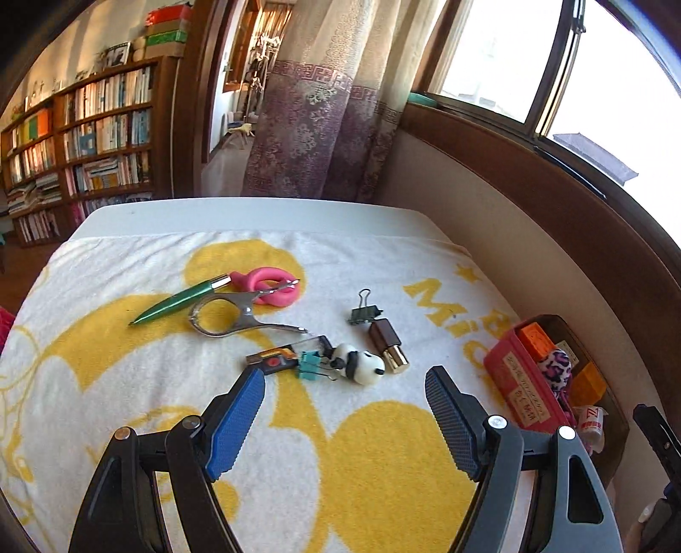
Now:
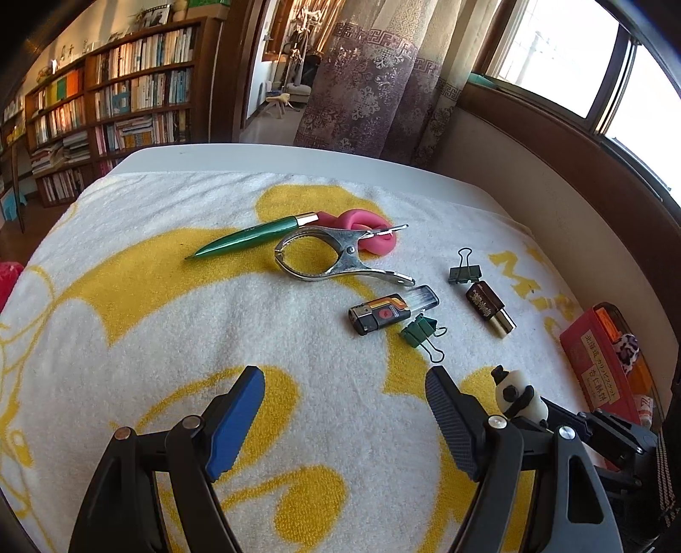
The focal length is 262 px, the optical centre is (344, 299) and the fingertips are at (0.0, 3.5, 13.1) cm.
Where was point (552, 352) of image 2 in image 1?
[469, 377]
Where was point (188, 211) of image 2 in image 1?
[133, 278]
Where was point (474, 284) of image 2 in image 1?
[372, 323]
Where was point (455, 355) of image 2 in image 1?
[344, 393]
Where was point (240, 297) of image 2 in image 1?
[167, 354]
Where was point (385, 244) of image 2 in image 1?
[287, 296]
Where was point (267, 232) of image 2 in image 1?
[187, 298]
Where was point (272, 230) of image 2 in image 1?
[191, 296]
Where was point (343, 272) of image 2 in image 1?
[241, 329]
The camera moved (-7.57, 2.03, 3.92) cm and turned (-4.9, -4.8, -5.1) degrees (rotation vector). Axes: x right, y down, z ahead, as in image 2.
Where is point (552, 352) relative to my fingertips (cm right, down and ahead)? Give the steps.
Match in image 1: (469, 377)
Lens distortion: too large to triangulate
Estimated depth ≈ 21.9 cm
Right of the camera ≈ 23.2 cm
Down from the camera ≈ 5.9 cm
From the fingertips = (right, down, depth) − fingertips = (23.2, 5.9, 21.9) − (0.0, 3.5, 13.1) = (23.2, 2.4, 8.8) cm
If I closed now, would that point be between the fingertips? no
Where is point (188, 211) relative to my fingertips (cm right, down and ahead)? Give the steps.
Match in image 1: (133, 278)
Lens distortion: too large to triangulate
Estimated depth ≈ 22.4 cm
Right of the camera ≈ -16.1 cm
Down from the camera ≈ -9.1 cm
From the fingertips = (right, down, depth) − fingertips = (-16.1, -9.1, 22.4) − (0.0, 3.5, 13.1) = (-16.1, -12.6, 9.3) cm
If I closed now, would that point be between the fingertips? no
